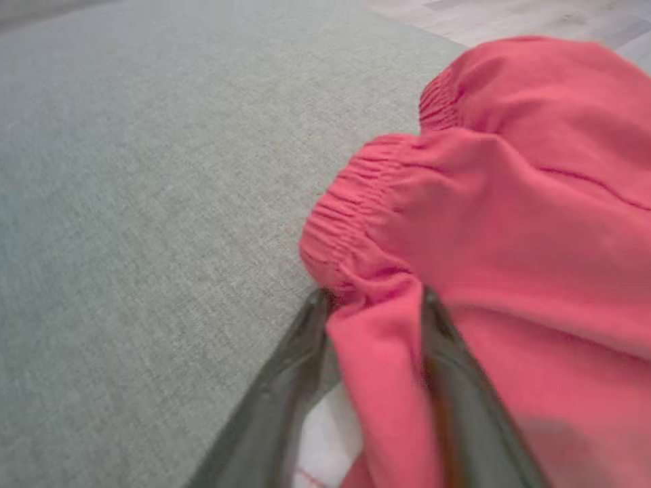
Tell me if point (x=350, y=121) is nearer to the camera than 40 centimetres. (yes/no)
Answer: yes
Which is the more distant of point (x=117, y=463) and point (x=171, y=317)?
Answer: Out of point (x=117, y=463) and point (x=171, y=317), the one further from the camera is point (x=171, y=317).
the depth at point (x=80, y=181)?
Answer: Point (x=80, y=181) has a depth from the camera of 17.9 centimetres.
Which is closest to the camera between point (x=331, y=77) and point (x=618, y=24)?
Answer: Between point (x=618, y=24) and point (x=331, y=77), the nearer to the camera turns out to be point (x=331, y=77).
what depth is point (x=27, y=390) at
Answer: From the lens, point (x=27, y=390) is about 11.4 centimetres away.
